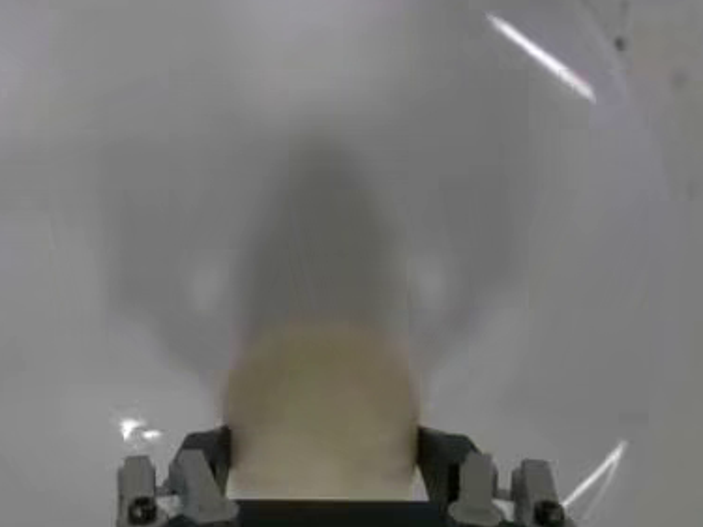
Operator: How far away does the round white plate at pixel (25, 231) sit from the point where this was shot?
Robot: Measured from the camera, the round white plate at pixel (25, 231) is 22.8 cm away.
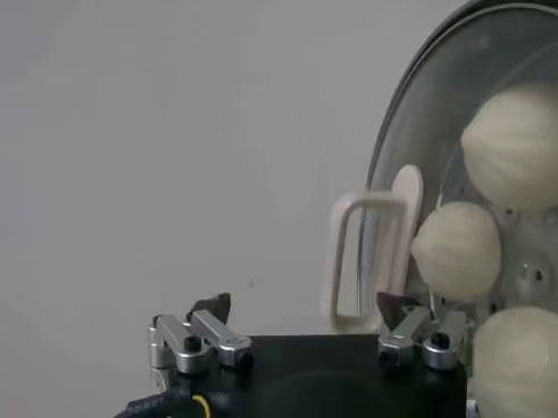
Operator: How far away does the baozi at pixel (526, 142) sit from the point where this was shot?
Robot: Measured from the camera, the baozi at pixel (526, 142) is 20.1 cm away.
